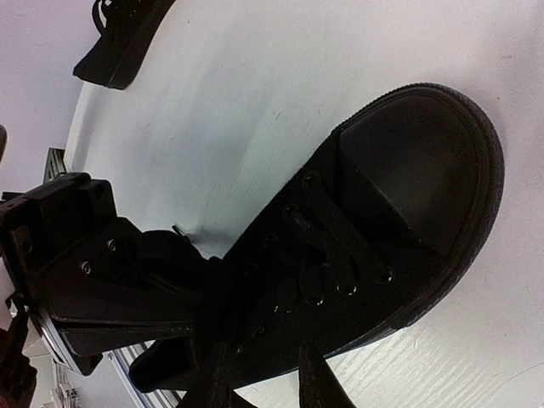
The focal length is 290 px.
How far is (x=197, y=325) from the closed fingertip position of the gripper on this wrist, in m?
0.04

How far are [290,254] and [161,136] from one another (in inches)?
8.17

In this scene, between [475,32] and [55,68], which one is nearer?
[475,32]

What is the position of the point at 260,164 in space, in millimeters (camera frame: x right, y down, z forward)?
(-4, -26, 192)

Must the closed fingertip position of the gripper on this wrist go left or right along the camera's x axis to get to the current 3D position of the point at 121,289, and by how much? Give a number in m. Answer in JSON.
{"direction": "left", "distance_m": 0.063}

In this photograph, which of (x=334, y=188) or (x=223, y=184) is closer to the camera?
(x=334, y=188)

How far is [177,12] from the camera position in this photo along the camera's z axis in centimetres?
27.3

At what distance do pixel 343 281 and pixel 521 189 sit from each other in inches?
3.72

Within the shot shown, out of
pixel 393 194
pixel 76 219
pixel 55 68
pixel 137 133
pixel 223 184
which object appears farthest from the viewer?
pixel 55 68

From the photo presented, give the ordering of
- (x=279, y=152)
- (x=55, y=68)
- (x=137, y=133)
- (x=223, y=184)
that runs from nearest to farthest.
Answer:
(x=279, y=152) < (x=223, y=184) < (x=137, y=133) < (x=55, y=68)

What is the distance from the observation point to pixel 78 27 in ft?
1.36

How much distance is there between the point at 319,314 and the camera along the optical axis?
0.397 feet

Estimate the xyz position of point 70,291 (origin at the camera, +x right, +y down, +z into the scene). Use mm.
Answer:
(-80, 36, 98)

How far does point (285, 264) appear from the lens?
121mm

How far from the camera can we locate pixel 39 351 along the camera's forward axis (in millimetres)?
1215

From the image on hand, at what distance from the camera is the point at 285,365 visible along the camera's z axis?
13.4cm

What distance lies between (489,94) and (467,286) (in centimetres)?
9.3

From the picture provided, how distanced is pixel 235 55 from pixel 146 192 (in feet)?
0.53

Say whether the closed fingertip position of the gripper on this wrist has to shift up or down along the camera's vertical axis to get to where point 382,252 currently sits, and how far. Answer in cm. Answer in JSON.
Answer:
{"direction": "up", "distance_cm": 3.3}

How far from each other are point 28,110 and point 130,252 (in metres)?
0.56

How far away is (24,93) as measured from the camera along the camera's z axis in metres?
0.42

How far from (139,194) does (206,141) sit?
0.380ft

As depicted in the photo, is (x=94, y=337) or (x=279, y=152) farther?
(x=279, y=152)

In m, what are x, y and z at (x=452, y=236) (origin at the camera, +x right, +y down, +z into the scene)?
(0.065, 0.011, 0.088)

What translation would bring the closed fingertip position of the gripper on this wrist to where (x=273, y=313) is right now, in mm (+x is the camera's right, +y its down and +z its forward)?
(1, -2, 32)

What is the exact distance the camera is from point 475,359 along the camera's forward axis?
0.346 ft

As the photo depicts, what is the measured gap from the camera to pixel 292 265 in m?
0.12
